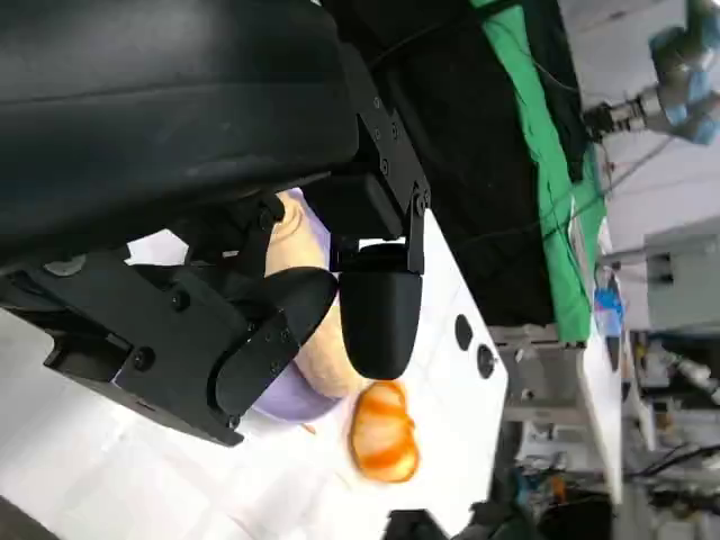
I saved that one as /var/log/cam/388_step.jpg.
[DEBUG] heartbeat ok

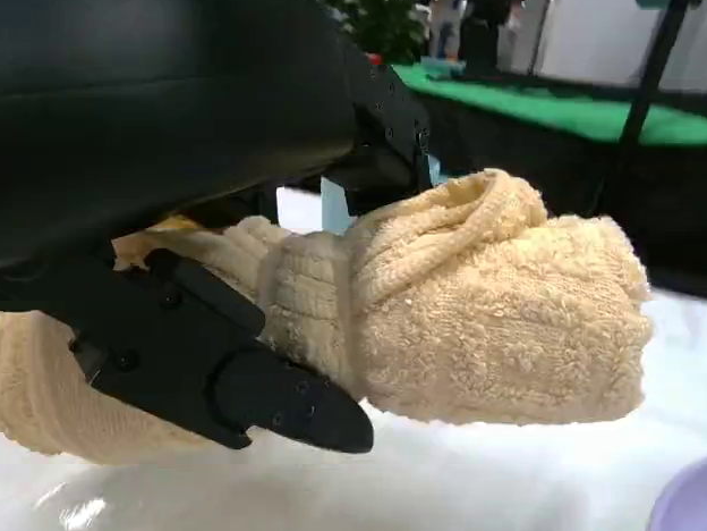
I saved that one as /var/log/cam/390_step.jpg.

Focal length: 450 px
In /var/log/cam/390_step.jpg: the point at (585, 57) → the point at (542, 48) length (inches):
6.0
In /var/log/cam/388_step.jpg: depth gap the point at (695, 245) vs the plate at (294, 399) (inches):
36.2
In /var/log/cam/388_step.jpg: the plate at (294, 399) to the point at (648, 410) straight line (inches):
104.8
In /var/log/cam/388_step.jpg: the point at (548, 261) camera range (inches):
37.6
